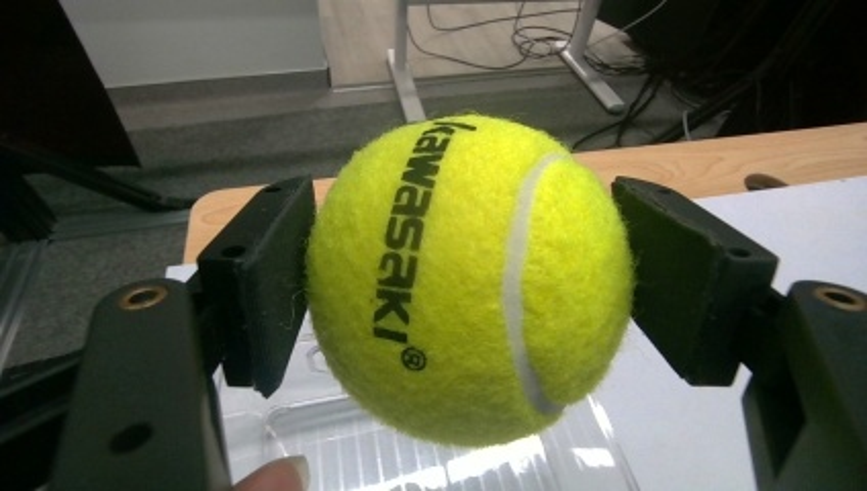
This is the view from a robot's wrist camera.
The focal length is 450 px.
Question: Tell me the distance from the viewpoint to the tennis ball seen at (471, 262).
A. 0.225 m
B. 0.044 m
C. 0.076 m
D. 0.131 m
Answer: C.

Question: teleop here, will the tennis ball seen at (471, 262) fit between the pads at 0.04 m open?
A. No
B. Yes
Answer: A.

